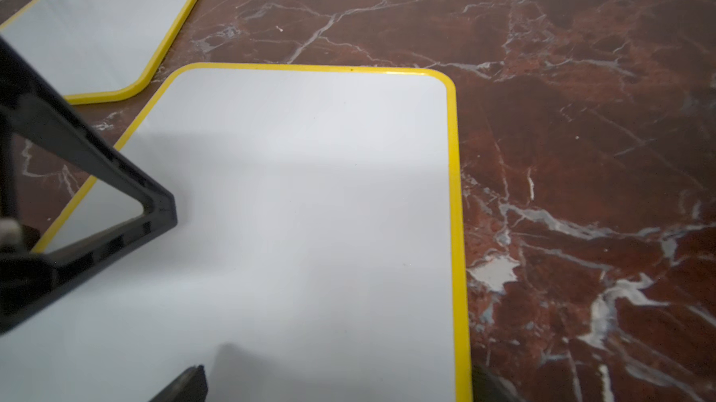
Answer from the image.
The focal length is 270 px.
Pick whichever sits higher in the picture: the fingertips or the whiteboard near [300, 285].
the whiteboard near [300, 285]
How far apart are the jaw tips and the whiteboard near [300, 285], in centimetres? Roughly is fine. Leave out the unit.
4
